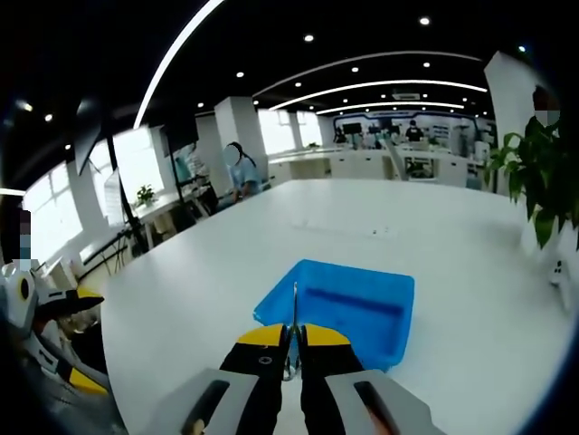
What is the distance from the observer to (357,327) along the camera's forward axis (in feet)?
0.696

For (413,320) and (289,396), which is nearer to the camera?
(289,396)

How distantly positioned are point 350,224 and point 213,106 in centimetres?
477.8

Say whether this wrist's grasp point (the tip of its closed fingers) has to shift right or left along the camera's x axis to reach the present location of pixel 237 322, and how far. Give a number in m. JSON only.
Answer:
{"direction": "left", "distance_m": 0.086}

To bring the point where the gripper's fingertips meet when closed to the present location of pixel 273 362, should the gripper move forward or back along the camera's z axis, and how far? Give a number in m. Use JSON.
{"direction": "back", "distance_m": 0.062}

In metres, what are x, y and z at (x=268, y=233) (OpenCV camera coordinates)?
(-0.065, 0.005, 0.524)

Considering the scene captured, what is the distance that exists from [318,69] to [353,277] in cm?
409.1

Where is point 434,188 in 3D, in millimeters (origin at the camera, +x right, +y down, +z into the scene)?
(592, -176, 617)

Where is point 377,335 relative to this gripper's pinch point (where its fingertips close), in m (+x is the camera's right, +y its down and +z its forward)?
(0.101, 0.066, 0.067)

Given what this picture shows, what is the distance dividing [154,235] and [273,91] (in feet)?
13.778

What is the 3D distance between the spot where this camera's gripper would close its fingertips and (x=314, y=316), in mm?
135

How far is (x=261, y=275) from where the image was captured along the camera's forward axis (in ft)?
1.177

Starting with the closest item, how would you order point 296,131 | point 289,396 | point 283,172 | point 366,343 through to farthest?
point 289,396 < point 366,343 < point 283,172 < point 296,131

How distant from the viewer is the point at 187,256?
48.3 centimetres

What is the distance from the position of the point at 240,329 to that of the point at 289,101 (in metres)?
5.675

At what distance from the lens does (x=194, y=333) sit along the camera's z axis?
0.791ft

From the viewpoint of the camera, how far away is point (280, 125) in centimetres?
522.1

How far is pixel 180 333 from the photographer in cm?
24.1

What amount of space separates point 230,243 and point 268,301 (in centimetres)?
32.6

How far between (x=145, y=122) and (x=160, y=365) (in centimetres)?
485.8

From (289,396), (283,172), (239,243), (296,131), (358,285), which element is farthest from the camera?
(296,131)

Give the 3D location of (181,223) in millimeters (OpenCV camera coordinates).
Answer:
(-1477, -108, 2262)

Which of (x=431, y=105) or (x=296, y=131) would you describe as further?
(x=296, y=131)

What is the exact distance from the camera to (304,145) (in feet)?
17.888

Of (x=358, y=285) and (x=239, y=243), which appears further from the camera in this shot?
(x=239, y=243)

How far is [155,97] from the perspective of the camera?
214.3cm

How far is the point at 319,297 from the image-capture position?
0.899ft
